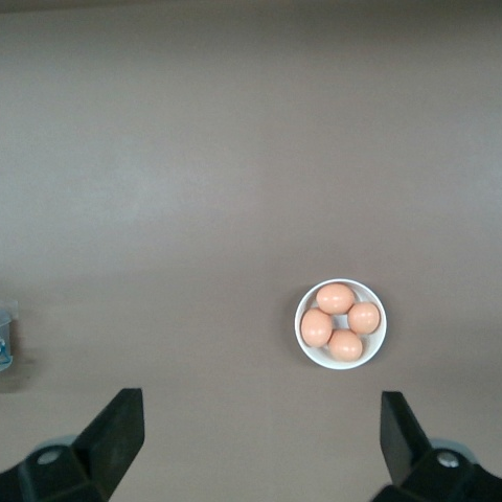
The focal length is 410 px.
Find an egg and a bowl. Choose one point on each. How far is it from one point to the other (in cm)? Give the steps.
Egg: at (335, 298), depth ≈ 53.1 cm
Bowl: at (318, 355), depth ≈ 54.2 cm
Gap across the image ≈ 8.0 cm
Depth gap = 54.2 - 53.1 = 1.1 cm
Straight-line distance = sqrt(gap across the image^2 + depth gap^2) = sqrt(8.0^2 + 1.1^2) = 8.1 cm
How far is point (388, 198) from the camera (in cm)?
56.8
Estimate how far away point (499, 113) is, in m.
0.56
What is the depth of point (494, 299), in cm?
56.7
